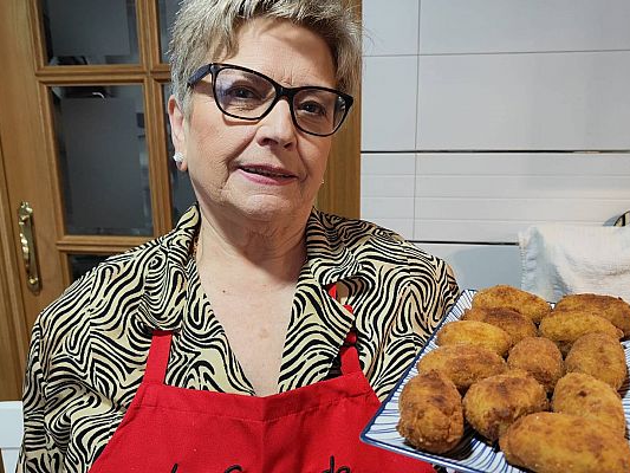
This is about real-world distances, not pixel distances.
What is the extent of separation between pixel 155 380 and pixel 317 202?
84cm

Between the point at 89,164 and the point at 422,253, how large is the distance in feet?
3.71

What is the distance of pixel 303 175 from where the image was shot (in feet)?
2.77

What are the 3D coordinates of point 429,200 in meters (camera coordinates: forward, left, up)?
(1.51, -0.31, 0.10)

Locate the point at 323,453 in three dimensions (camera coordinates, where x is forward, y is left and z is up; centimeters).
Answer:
(79, -1, -31)

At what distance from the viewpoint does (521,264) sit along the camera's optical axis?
1452 mm

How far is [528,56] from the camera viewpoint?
54.6 inches

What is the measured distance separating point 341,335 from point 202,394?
223 mm

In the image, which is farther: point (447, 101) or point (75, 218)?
point (75, 218)

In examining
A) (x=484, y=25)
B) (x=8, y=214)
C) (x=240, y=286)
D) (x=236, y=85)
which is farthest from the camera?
(x=8, y=214)

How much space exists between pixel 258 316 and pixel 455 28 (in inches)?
36.4

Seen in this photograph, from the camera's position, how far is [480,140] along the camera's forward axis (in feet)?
4.76

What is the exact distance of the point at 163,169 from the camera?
64.9 inches

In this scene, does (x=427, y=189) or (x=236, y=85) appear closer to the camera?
(x=236, y=85)

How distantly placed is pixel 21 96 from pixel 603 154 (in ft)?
5.28

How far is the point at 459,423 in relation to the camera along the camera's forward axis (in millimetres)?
506

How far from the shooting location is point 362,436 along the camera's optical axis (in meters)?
0.50

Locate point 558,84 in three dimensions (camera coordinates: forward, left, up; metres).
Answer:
(1.39, -0.60, 0.38)

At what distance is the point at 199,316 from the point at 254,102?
331 millimetres

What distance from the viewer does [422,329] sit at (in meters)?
0.92

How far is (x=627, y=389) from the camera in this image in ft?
1.87

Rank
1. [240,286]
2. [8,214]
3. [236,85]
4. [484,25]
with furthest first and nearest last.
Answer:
[8,214] → [484,25] → [240,286] → [236,85]

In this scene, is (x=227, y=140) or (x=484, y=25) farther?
(x=484, y=25)
